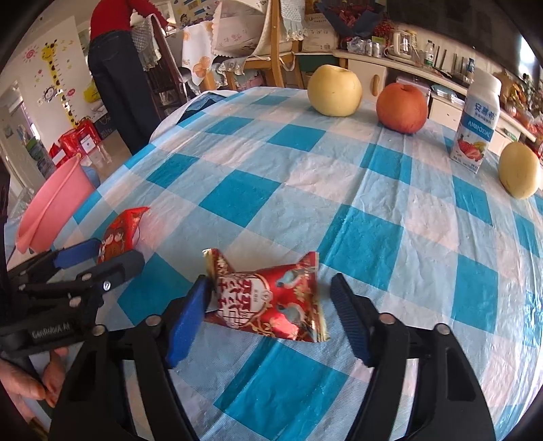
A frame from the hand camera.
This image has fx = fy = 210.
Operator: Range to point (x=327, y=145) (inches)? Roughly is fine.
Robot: approximately 9 inches
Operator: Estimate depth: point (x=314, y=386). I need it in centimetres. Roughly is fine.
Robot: approximately 9 centimetres
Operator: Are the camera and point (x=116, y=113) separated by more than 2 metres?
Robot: nope
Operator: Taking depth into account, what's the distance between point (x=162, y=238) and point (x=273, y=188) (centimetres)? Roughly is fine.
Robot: approximately 11 centimetres
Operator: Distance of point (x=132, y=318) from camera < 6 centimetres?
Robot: nope
